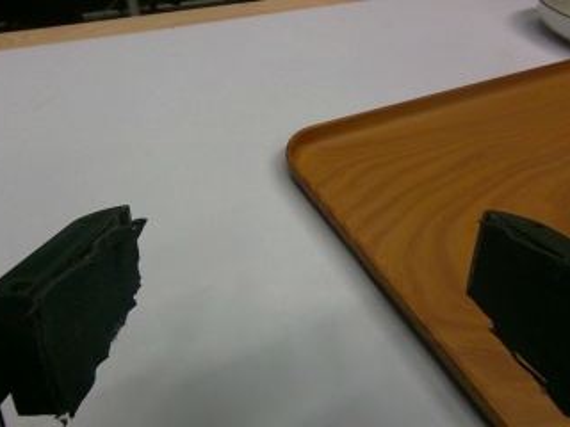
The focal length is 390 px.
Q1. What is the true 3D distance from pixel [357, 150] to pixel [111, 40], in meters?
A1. roughly 0.281 m

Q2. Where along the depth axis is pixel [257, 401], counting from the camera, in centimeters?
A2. 15.6 cm.

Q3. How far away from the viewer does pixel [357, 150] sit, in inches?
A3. That's 10.6 in.

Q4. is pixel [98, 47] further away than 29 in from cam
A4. nope

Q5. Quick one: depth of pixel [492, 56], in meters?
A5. Somewhere near 0.400 m.

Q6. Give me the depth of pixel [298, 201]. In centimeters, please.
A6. Looks like 23.6 cm.

